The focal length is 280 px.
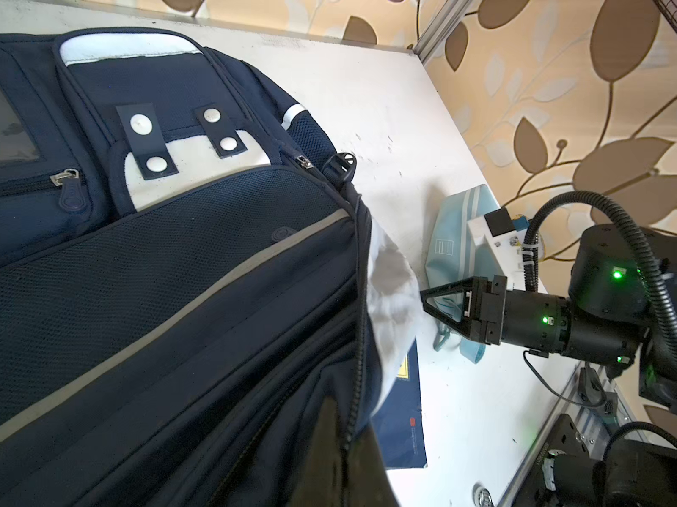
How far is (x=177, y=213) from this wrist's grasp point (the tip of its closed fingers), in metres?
0.19

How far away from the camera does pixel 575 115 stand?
1.687 feet

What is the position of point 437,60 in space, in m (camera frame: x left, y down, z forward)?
(-0.243, -0.443, 0.683)

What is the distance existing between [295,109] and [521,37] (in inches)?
20.57

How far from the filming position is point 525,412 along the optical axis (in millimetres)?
421

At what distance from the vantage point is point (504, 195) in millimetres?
646

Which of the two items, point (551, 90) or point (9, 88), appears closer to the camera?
point (9, 88)

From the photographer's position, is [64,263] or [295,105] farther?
[295,105]

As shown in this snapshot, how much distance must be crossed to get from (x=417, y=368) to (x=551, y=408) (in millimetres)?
298

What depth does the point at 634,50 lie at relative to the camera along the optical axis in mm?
437

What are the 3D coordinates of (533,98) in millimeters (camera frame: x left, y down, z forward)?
(-392, -293, 557)

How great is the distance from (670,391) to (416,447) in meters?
0.22

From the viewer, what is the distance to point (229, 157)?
26.1 centimetres

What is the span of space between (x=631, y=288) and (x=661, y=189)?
1.350ft

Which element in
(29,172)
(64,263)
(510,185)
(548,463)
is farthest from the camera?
(510,185)

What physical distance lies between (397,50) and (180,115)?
561mm

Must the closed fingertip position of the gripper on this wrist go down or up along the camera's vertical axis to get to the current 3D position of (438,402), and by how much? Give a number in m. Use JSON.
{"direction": "down", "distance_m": 0.128}

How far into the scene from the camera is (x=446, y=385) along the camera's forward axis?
14.69 inches

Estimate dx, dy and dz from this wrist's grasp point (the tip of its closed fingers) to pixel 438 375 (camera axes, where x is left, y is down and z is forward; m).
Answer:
(-0.131, 0.102, 0.277)

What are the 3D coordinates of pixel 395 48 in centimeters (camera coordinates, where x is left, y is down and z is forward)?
(-13.1, -43.7, 63.8)

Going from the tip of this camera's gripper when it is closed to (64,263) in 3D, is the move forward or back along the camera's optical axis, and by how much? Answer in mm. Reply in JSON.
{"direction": "forward", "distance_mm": 91}

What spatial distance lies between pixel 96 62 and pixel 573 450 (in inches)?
29.41

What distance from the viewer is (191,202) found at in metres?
0.22

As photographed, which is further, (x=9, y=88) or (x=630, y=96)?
(x=630, y=96)

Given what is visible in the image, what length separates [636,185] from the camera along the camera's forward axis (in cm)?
47.6

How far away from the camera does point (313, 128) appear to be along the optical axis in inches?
13.16

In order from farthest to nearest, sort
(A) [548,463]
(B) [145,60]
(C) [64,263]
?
(A) [548,463]
(B) [145,60]
(C) [64,263]
